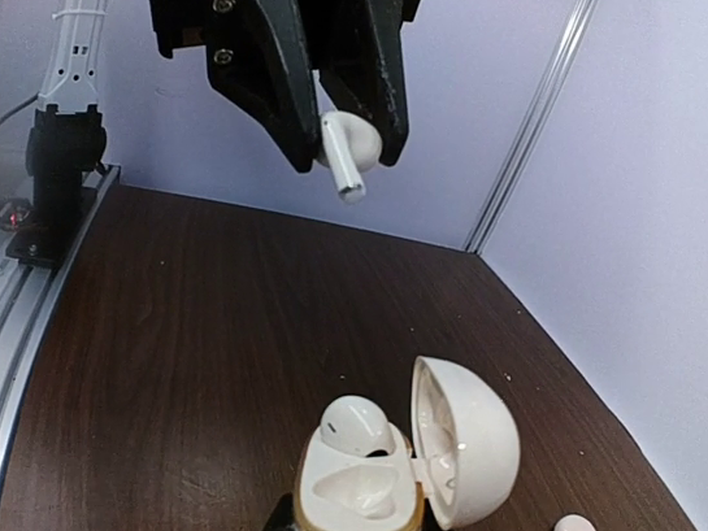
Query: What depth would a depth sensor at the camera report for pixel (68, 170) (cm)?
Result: Roughly 41.2 cm.
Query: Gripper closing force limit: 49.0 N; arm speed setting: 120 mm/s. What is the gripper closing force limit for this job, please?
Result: 49.0 N
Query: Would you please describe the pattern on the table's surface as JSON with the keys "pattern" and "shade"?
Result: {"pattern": "wood grain", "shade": "dark brown"}
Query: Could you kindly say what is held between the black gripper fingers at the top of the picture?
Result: A white earbud
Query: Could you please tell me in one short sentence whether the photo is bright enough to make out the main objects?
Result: Yes, the lighting is good enough to make out the main objects clearly.
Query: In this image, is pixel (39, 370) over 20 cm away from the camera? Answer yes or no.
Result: Yes.
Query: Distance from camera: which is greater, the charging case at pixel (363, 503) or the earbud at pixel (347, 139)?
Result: The earbud.
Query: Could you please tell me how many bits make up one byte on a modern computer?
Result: Eight bits
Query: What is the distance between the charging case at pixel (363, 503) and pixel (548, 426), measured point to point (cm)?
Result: Roughly 49.0 cm.
